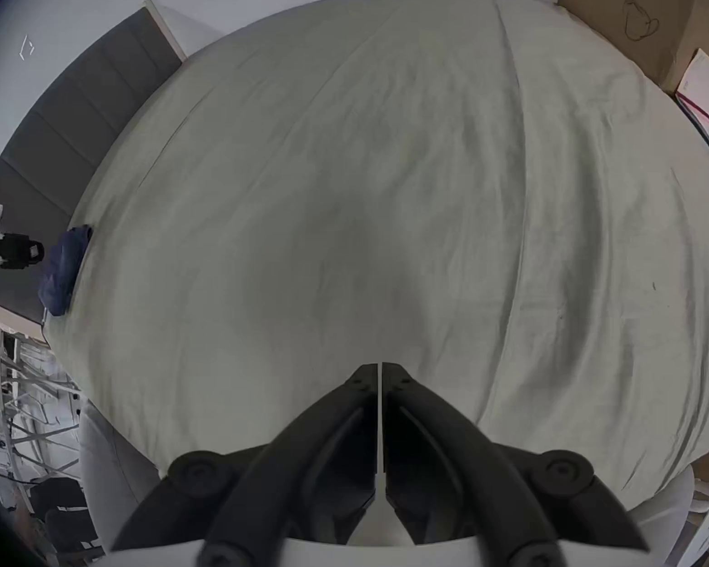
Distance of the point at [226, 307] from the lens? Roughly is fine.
0.18 metres
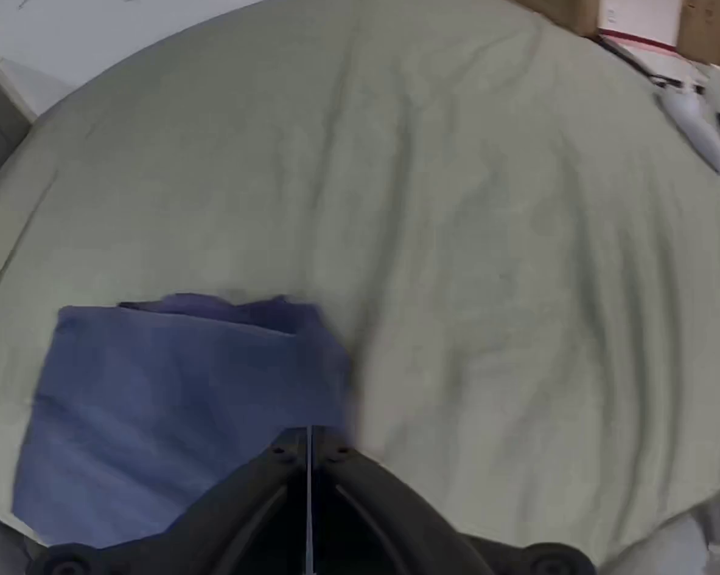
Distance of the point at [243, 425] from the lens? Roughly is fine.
0.17 metres
